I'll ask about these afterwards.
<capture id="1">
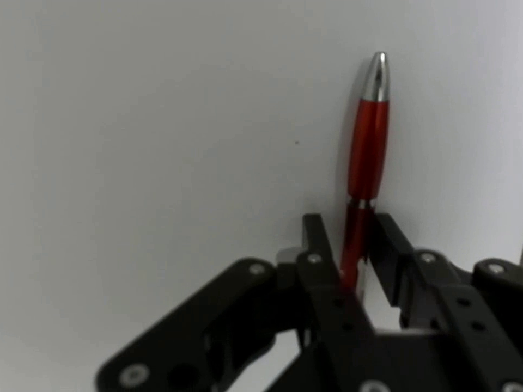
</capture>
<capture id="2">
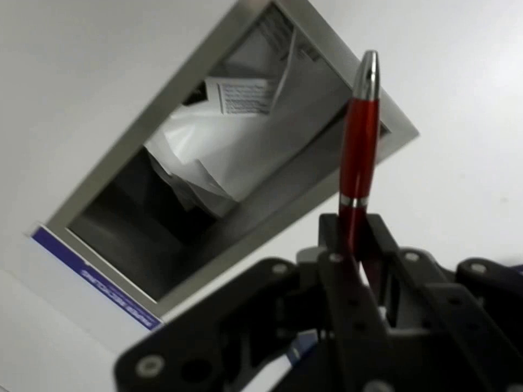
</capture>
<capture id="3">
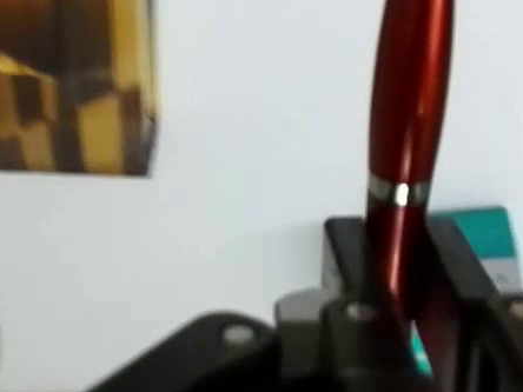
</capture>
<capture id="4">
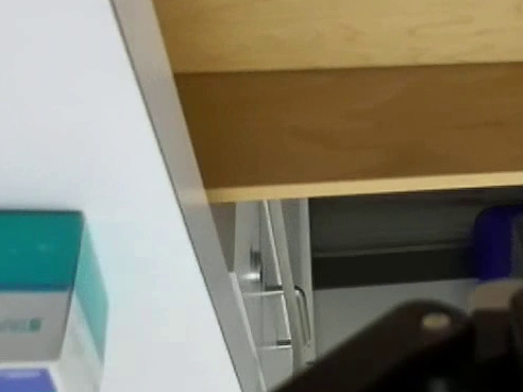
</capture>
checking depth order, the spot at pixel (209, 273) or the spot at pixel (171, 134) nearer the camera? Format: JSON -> {"value": "spot at pixel (171, 134)"}
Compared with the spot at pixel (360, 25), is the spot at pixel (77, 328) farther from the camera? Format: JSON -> {"value": false}
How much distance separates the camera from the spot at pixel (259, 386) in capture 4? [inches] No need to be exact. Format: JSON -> {"value_in": 19}
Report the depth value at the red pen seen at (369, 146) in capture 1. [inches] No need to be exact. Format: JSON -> {"value_in": 6}
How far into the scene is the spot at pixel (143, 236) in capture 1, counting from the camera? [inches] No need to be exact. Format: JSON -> {"value_in": 8}
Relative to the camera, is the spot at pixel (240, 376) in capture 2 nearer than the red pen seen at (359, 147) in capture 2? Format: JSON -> {"value": true}
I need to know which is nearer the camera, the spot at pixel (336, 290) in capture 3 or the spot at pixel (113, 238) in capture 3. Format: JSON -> {"value": "spot at pixel (336, 290) in capture 3"}
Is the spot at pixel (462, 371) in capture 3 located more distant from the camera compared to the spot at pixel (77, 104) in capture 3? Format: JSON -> {"value": false}
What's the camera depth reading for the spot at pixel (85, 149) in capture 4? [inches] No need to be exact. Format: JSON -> {"value_in": 11}
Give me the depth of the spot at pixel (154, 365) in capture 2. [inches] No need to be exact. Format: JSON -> {"value_in": 3}
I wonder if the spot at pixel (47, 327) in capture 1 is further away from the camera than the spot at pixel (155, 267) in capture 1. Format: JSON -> {"value": true}
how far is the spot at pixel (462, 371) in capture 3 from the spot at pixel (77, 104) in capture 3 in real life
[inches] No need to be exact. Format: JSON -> {"value_in": 9}
